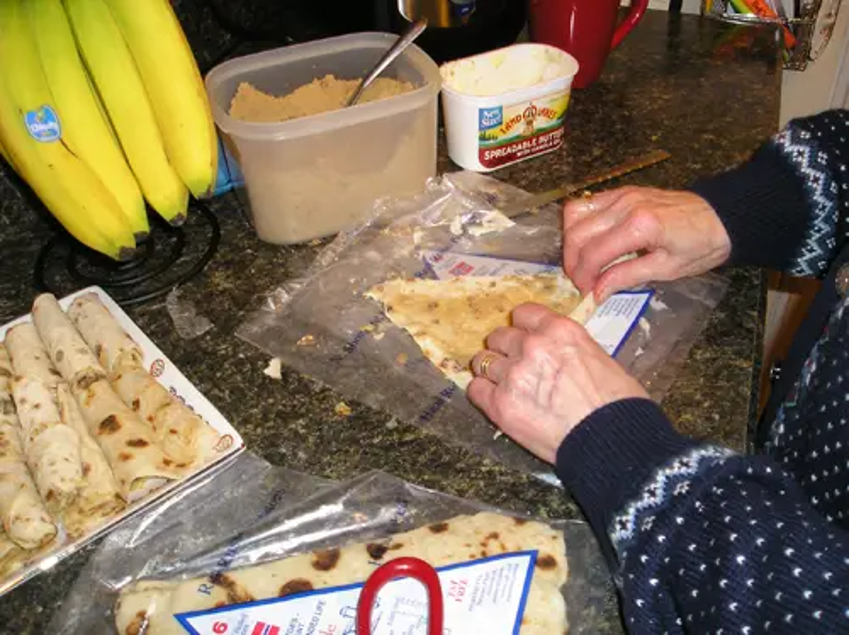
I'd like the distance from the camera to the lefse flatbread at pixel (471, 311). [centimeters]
98.0
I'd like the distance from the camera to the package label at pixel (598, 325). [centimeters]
96.1
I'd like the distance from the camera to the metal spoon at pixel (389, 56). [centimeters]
105.2
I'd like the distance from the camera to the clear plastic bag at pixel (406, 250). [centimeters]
104.5
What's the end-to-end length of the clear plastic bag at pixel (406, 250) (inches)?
15.4
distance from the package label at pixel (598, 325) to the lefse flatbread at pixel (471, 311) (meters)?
0.103
